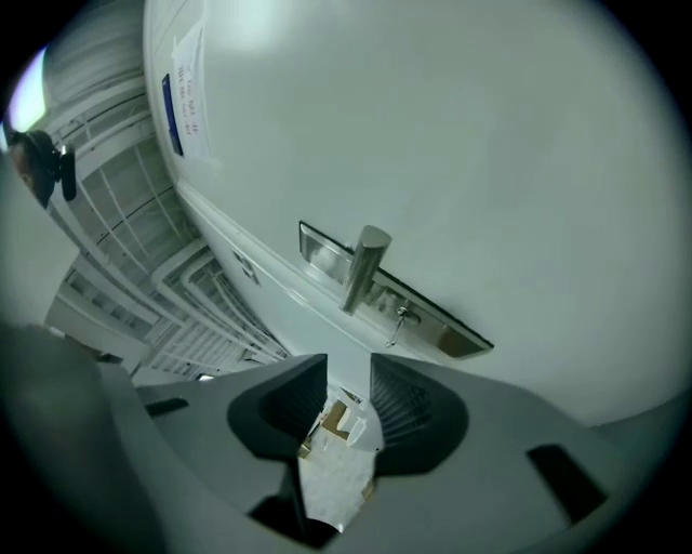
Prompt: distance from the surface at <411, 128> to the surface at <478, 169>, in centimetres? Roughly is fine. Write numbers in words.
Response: Six centimetres

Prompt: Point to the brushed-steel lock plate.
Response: <448, 335>

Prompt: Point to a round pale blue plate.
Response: No round pale blue plate visible

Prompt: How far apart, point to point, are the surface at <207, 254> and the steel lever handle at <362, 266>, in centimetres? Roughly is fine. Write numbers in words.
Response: One hundred fifty-six centimetres

